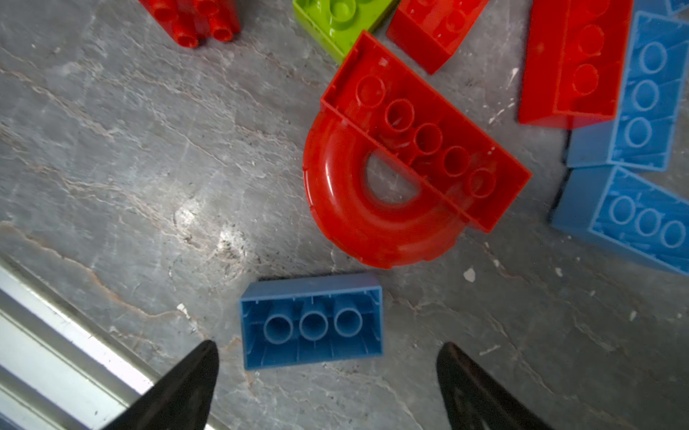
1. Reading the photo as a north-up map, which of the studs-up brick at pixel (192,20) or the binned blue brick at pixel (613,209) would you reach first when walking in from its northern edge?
the studs-up brick
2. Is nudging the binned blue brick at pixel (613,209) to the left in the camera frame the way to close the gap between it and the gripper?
yes
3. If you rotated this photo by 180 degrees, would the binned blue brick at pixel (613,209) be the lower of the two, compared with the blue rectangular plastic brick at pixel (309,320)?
yes
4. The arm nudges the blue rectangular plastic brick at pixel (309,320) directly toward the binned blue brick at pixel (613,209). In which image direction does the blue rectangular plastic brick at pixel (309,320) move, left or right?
right
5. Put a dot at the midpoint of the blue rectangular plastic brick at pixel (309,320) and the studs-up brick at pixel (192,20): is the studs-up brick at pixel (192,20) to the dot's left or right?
left
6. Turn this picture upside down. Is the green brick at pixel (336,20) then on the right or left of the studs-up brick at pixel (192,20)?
left
